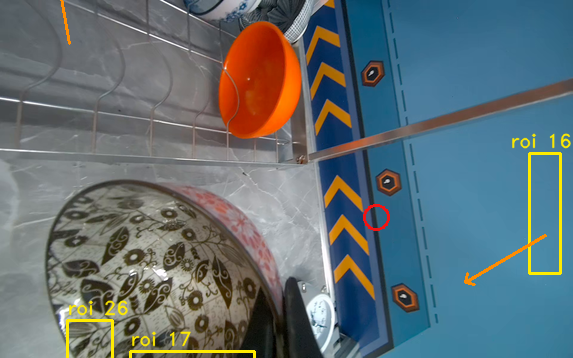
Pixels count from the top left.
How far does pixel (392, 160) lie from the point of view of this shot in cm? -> ~37.2 centimeters.
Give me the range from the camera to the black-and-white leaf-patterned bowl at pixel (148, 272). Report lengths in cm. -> ~12.3 centimeters.
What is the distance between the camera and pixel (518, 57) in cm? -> ~25.4 centimeters.
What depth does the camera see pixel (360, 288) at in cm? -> ~43.1 centimeters.
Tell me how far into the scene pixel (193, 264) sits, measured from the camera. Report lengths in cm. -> ~12.7 centimeters.
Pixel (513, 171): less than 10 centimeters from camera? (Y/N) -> N.
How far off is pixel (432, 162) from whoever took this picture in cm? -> ~32.6 centimeters.
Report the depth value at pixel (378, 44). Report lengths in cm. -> ~37.7 centimeters.
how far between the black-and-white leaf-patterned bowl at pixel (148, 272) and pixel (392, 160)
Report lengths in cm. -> ~38.9 centimeters.
